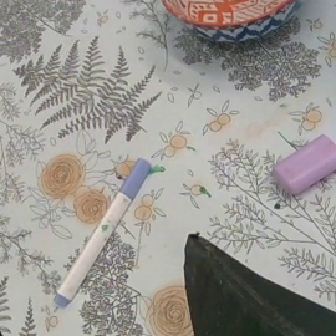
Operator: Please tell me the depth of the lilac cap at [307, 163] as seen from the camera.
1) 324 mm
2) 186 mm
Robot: 1
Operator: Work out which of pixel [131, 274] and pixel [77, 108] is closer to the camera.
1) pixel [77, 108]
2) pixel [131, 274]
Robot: 2
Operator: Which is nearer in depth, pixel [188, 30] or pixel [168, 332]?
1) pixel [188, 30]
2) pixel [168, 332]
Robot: 2
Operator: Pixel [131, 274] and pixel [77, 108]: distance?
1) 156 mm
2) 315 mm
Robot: 1
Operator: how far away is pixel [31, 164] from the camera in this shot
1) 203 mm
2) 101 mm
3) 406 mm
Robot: 3
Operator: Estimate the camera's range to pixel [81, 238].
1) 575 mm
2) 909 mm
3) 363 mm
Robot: 3
